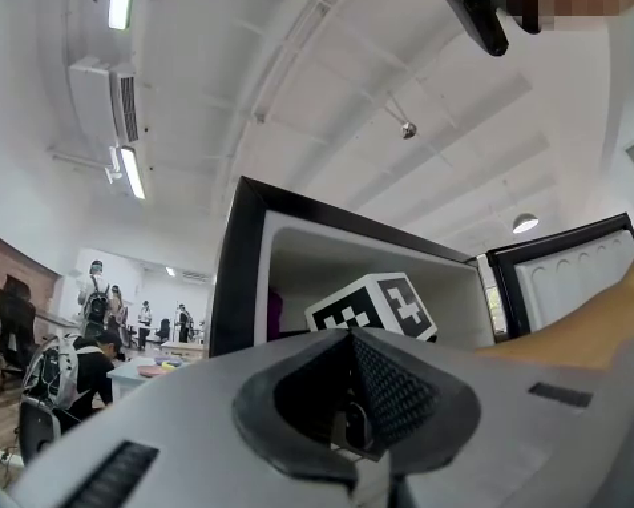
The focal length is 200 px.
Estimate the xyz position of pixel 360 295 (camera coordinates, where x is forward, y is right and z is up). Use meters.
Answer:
(0.146, 0.032, -0.031)

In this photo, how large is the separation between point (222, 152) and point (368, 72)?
95.47 inches

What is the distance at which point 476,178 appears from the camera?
2936 mm

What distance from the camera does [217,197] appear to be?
12.145ft

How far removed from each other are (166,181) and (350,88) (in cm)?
362.2

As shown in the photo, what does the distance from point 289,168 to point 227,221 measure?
11.536 feet

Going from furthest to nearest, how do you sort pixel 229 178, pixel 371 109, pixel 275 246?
pixel 229 178 > pixel 371 109 > pixel 275 246

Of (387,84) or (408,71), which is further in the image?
(387,84)

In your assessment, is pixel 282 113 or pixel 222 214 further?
pixel 222 214

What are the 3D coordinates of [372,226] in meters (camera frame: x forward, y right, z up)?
(0.186, 0.054, 0.026)

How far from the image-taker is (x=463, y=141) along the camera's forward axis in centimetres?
233.9

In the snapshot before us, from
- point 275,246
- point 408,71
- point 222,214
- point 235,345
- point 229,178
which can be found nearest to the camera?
point 235,345

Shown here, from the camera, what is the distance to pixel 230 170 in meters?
3.128

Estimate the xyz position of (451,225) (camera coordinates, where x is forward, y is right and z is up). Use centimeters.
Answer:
(395.8, 308.0, 59.7)

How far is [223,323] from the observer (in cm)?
10.0

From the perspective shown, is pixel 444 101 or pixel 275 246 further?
pixel 444 101

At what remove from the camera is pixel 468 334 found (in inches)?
11.72

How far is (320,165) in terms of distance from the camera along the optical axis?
317.7 cm

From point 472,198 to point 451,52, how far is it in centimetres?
286.5

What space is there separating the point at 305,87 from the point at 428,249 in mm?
2701

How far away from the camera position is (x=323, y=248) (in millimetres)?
173

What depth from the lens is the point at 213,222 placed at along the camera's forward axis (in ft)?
13.800

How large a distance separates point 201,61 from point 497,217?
607.0cm
